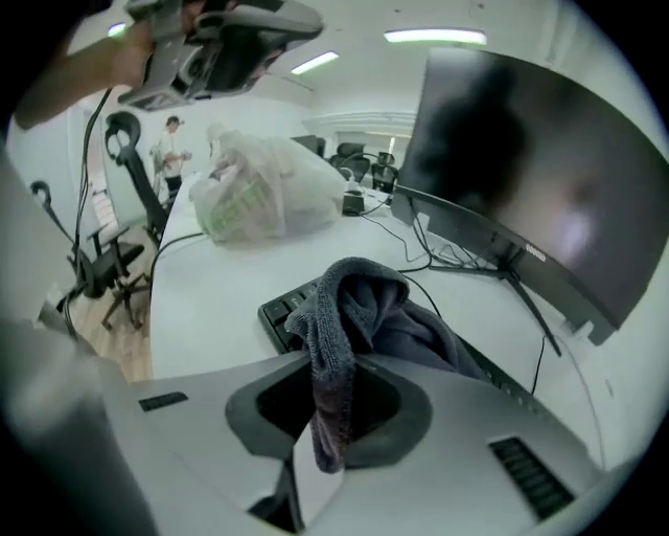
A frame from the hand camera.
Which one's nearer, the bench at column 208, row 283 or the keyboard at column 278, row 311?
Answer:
the keyboard
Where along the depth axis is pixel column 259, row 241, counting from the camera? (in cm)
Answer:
27.1 cm
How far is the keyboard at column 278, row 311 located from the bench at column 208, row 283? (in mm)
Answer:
119 mm
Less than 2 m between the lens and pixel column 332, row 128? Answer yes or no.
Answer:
no
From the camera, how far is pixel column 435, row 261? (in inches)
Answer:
11.7 in
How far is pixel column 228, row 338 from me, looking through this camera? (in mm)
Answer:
124 mm
